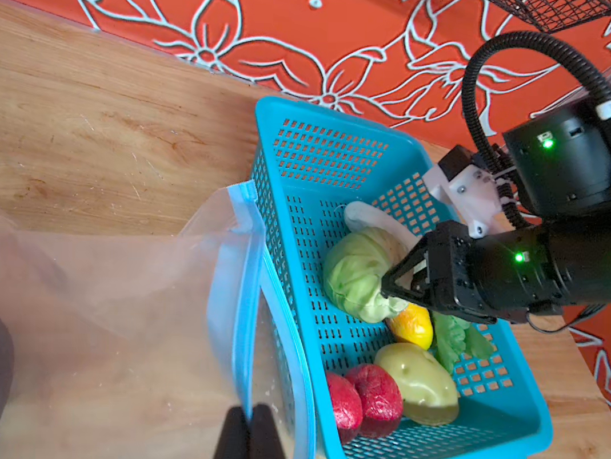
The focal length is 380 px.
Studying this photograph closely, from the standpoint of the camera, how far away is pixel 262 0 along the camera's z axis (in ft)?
1.709

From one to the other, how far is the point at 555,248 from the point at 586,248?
17 mm

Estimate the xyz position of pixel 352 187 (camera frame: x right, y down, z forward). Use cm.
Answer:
(6.4, -5.9, 57.8)

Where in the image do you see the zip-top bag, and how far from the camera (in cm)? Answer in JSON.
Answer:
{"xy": [74, 262], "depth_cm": 32.6}

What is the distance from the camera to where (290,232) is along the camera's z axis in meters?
0.344

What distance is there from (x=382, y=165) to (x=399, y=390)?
28.3cm

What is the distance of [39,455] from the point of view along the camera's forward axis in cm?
25.8

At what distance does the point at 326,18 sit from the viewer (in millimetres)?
569

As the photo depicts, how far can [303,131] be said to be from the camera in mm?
471

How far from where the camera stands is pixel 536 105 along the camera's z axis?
829 mm

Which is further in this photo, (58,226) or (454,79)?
(454,79)

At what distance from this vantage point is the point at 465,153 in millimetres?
383

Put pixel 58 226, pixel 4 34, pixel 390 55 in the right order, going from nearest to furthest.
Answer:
pixel 58 226 < pixel 4 34 < pixel 390 55

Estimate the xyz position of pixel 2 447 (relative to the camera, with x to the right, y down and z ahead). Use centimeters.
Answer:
(-21.2, 14.3, 24.8)

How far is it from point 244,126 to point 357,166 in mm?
167

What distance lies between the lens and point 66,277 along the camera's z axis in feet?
1.043

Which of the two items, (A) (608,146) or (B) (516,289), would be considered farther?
(B) (516,289)

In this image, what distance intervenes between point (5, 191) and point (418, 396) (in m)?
0.445
